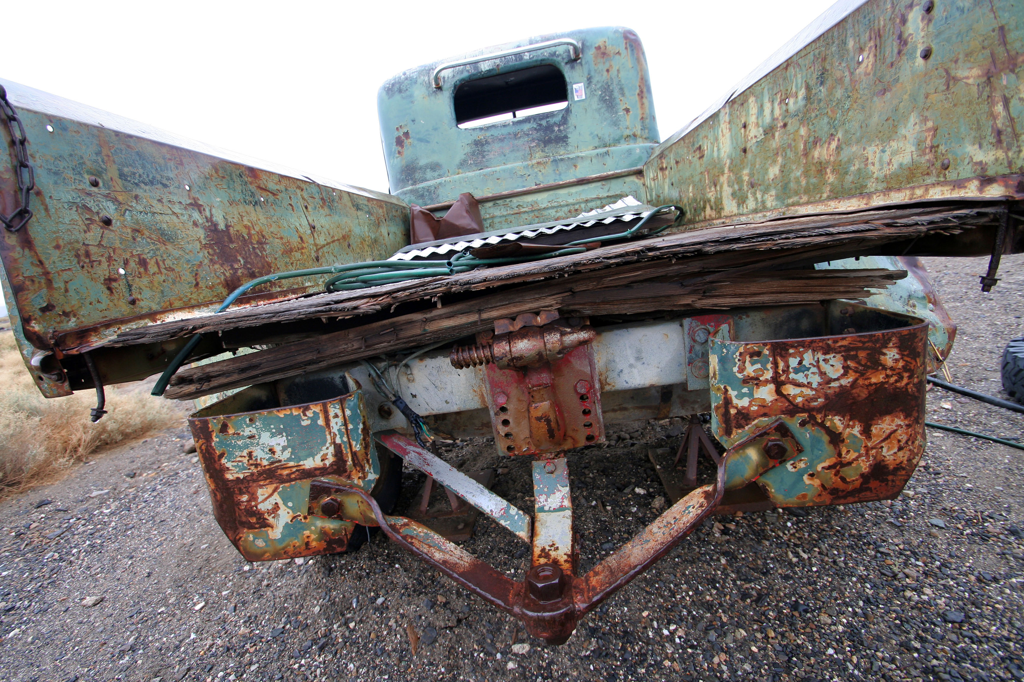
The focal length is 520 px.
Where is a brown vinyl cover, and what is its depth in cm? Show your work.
Pixel: (449, 223)
Edge pixels: (411, 229), (479, 213)
Size in the image = √((479 − 411)² + (229 − 213)²) = 70 px
Real size ≈ 24.3 cm
Distance = focal length × real size ÷ size in the image = 520 × 24.3 ÷ 70 = 180.5 cm
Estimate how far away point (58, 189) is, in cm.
83.0
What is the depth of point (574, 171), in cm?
194.0
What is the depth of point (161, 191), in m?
0.974
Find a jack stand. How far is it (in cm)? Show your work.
Pixel: (692, 450)
Edge pixels: (690, 487), (698, 415)
Size in the image = √((698 − 690)² + (487 − 415)²) = 72 px
Real size ≈ 18.3 cm
Distance = focal length × real size ÷ size in the image = 520 × 18.3 ÷ 72 = 132.2 cm
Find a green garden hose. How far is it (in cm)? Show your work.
Pixel: (396, 274)
Edge pixels: (155, 384), (679, 209)
Size in the image = √((679 − 155)² + (384 − 209)²) = 552 px
Real size ≈ 113.9 cm
Distance = focal length × real size ÷ size in the image = 520 × 113.9 ÷ 552 = 107.3 cm
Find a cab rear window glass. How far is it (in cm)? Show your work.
Pixel: (510, 95)
Edge pixels: (455, 107), (565, 84)
Size in the image = √((565 − 455)² + (107 − 84)²) = 112 px
Real size ≈ 56.7 cm
Distance = focal length × real size ÷ size in the image = 520 × 56.7 ÷ 112 = 263.2 cm
